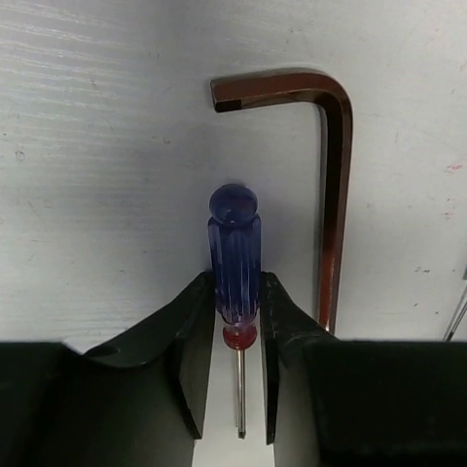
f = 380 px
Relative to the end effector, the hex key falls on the right.
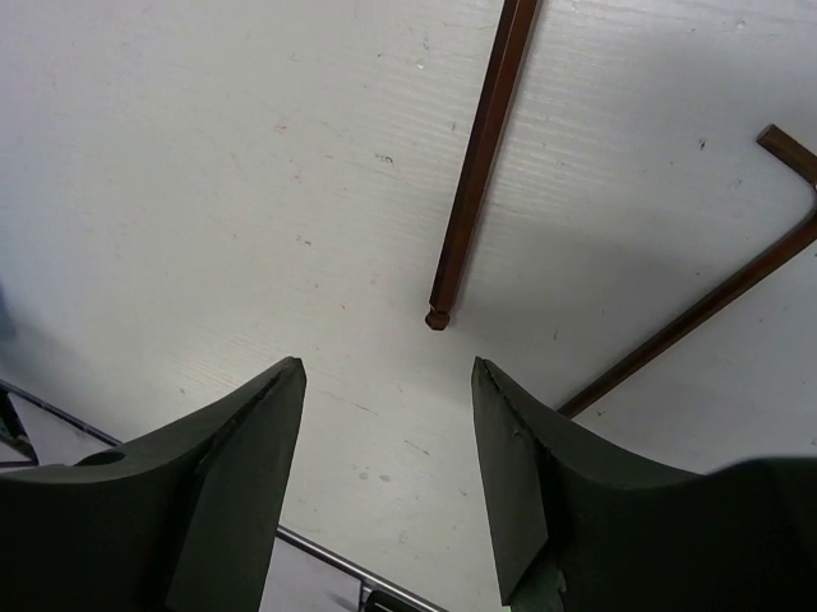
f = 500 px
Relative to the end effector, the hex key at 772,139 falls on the right.
